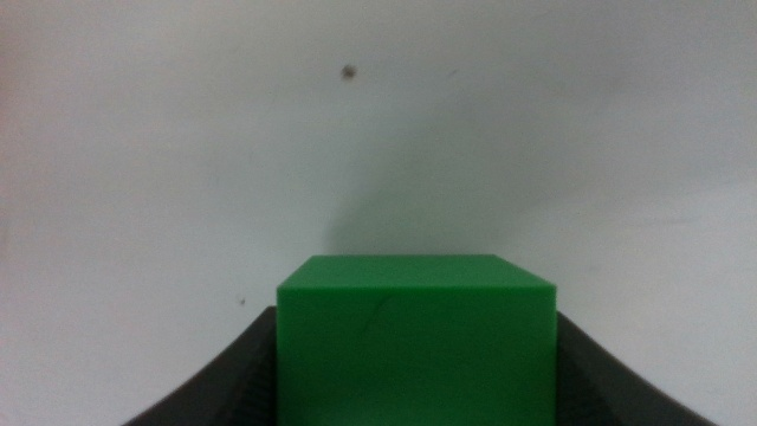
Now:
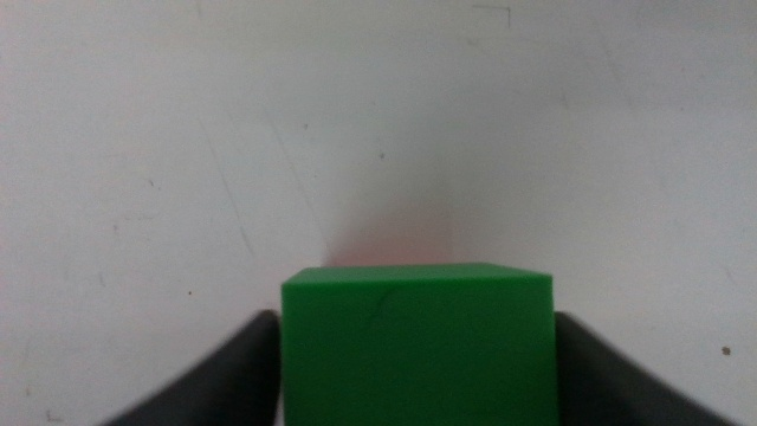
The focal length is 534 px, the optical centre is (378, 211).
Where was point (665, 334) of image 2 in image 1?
[286, 72]
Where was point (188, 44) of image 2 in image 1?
out of view
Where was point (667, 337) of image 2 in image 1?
[289, 76]
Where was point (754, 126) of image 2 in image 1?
out of view
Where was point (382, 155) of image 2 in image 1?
out of view
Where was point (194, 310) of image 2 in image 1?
out of view
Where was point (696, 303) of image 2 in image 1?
[323, 27]
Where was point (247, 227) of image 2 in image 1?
out of view
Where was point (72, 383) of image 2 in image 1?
out of view
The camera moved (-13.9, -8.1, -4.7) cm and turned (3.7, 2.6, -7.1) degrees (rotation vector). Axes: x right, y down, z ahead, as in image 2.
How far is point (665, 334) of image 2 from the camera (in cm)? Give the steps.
Same point in image 1: (286, 72)
Lens distortion: small
Without the rotation = (286, 72) rotated by (-3.7, -2.6, 7.1) degrees = (278, 96)
Disparity in x = 278 - 665 = -387 px
Pixels from centre = 278 - 378 = -100 px
Depth = (focal length * move right - pixels from centre * move ahead) / disparity = (534 * (-13.9) - (-100) * (-4.7)) / (-387) = (-7422.6 - 470) / (-387) = -7892.6 / (-387) = 20.4 cm
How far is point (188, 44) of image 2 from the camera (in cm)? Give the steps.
Same point in image 1: out of view, so can't triangulate
Estimated depth ~ 19.3 cm
